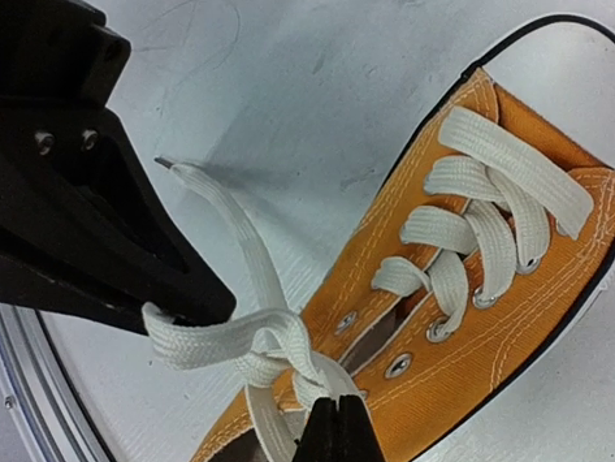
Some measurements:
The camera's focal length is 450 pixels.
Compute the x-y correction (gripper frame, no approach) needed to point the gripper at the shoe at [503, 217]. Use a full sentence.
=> The in-plane displacement from the gripper axis to the shoe at [503, 217] amounts to 47 mm right and 22 mm up.
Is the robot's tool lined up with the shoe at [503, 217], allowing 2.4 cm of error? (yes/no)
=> no
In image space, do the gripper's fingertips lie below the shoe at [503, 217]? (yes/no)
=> Yes.
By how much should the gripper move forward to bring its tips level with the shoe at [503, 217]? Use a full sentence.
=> The approach-axis offset between the TCP and the shoe at [503, 217] is 49 mm.
